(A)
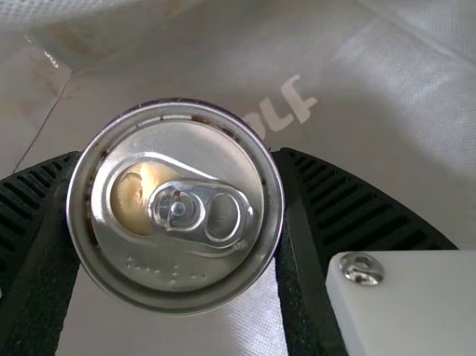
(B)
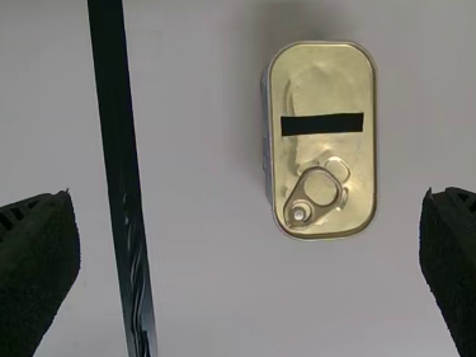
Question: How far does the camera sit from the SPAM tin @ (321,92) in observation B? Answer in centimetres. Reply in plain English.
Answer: I'd estimate 25.3 centimetres.

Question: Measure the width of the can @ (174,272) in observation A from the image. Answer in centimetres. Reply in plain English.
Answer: It's about 5.5 centimetres across.

